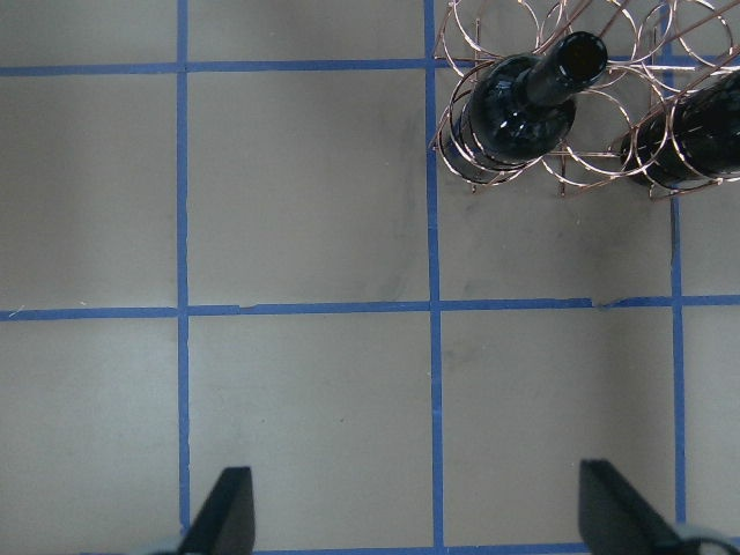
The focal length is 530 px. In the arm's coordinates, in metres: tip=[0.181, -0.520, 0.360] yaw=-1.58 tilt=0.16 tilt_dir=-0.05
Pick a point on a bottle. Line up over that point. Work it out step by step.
Bottle: pixel (517, 115)
Going straight down, the gripper lands at: (385, 362)
Gap right in the image ≈ 0.084 m
Gap up in the image ≈ 0.173 m
Image right, in the arm's axes = (cos(yaw), sin(yaw)) = (cos(-1.58), sin(-1.58)) = (-0.009, -1.000)
Image up, in the arm's axes = (-sin(yaw), cos(yaw)) = (1.000, -0.009)
Move = gap right × image right + gap up × image up = 0.084 × (-0.009, -1.000) + 0.173 × (1.000, -0.009) = (0.172, -0.086) m
Goal = tip + move = (0.181, -0.520) + (0.172, -0.086) = (0.353, -0.606) m
Distance to move = √(0.172² + (-0.086)²) = 0.192 m
Already lined up (within 0.02 m)? 0.192 ≥ 0.02, so no
